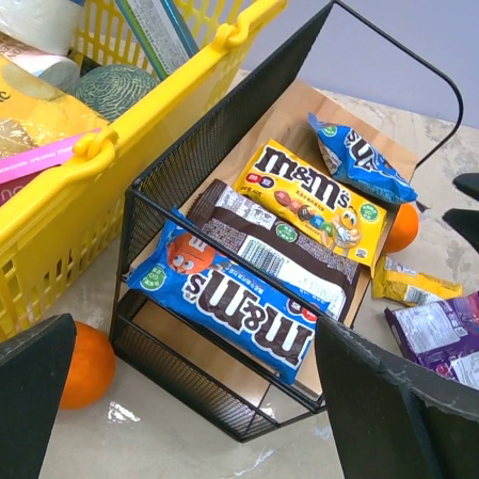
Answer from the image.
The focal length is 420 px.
**Should the operator aim the camera further right or left to frame the small blue bag located at x=354, y=162 in the middle?**
Right.

**With a horizontal ruler's zero at the left edge of the photo, which has the smaller reading, the small yellow packet located at x=397, y=283 or the orange located at x=92, y=368?**
The orange.

**If the small yellow packet located at x=397, y=283 were knocked directly away from the orange located at x=92, y=368, would it slide toward the right or left edge of the picture?**
Right.

**Would it be correct to say the small yellow packet located at x=397, y=283 sits farther from the lens than the orange located at x=92, y=368?**
Yes.

**In standard image coordinates, is the x value of the small blue bag located at x=354, y=162 less than half the image width?**
No.

